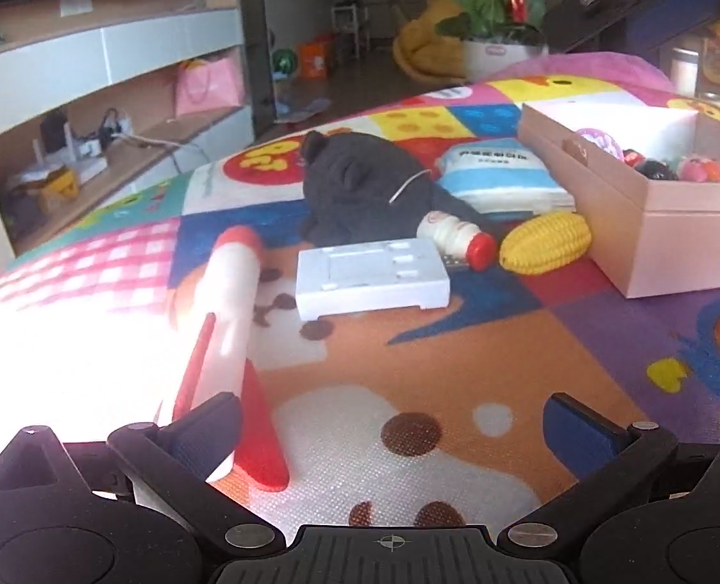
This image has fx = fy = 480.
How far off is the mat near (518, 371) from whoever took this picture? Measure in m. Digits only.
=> 0.198
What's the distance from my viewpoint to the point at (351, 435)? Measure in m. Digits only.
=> 0.178
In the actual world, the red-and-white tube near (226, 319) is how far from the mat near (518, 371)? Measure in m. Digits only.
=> 0.130
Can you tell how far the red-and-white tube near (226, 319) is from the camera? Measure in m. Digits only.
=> 0.208
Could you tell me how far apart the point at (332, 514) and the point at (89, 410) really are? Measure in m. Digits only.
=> 0.126
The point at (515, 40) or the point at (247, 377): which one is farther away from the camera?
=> point at (515, 40)
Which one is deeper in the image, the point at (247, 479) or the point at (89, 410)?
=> point at (89, 410)
